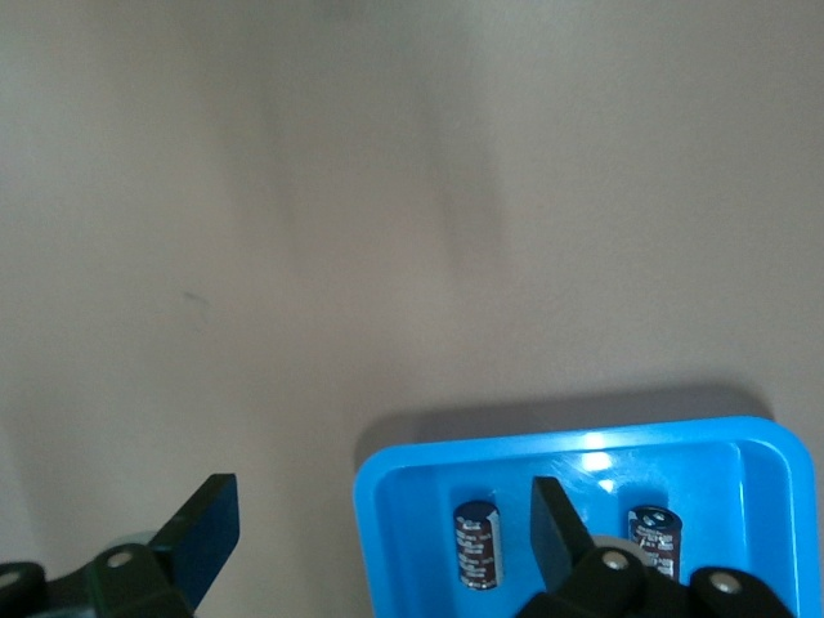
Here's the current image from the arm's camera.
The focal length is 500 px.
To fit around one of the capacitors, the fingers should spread three centimetres.
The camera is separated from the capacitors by thirty-one centimetres.
